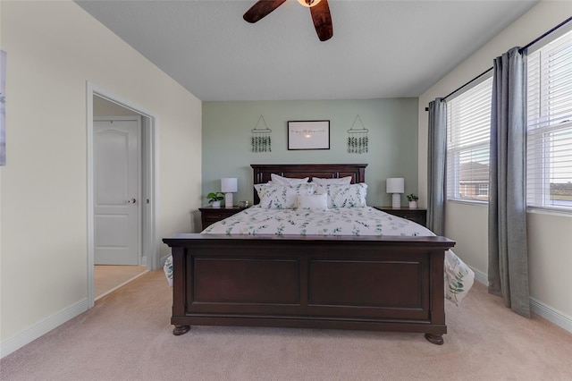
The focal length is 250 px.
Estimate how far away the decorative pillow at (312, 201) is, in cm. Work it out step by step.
Endpoints: (297, 202), (327, 201)
Physical size ~ 38.5 cm
Size in pixels = sqrt((327 - 297)**2 + (202 - 201)**2) = 30 px
Distance = focal length * physical size / size in pixels = 250 * 38.5 / 30 = 320.8 cm
